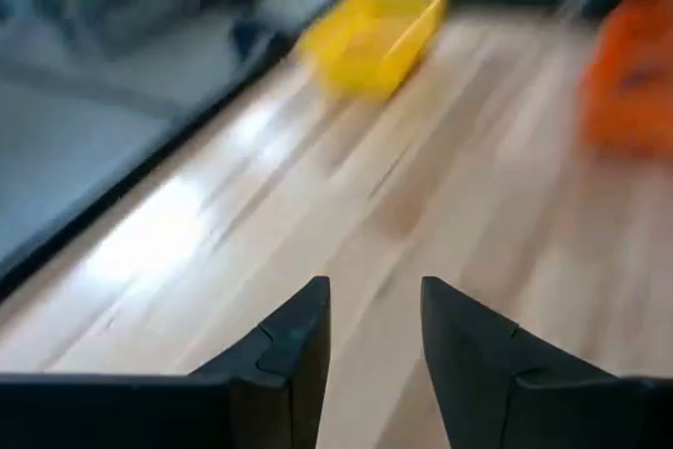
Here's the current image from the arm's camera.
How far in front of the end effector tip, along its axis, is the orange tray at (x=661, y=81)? Around 0.284 m.
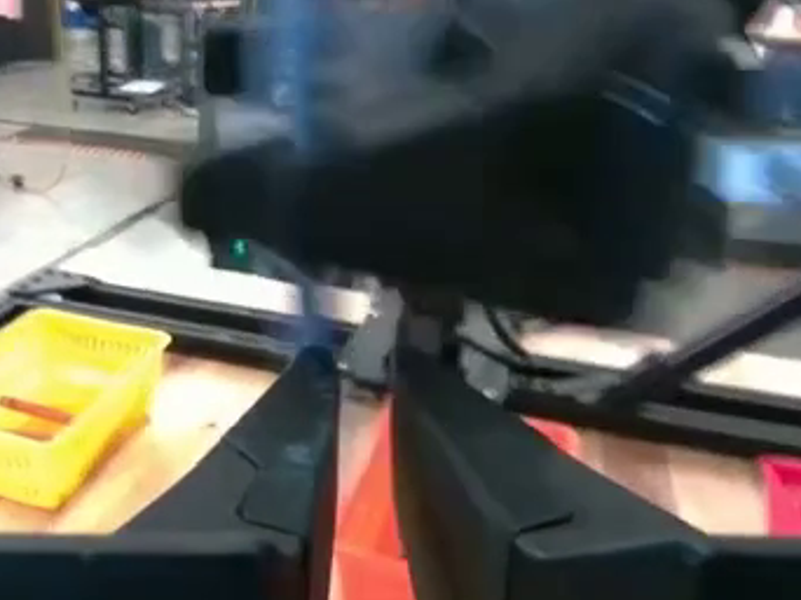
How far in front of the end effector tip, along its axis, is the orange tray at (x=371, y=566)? Around 0.190 m.
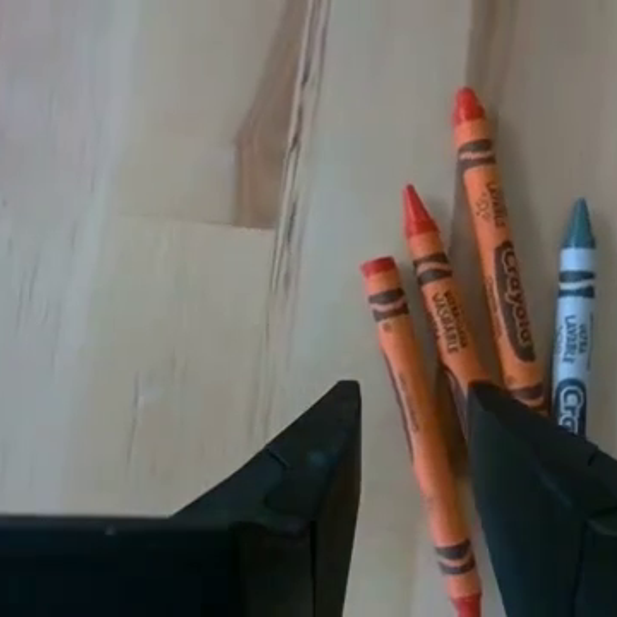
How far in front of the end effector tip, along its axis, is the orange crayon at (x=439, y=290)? Around 0.030 m.
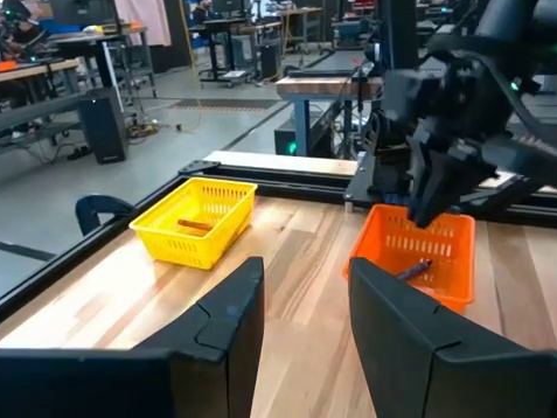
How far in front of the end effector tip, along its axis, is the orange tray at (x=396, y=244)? Around 0.331 m.
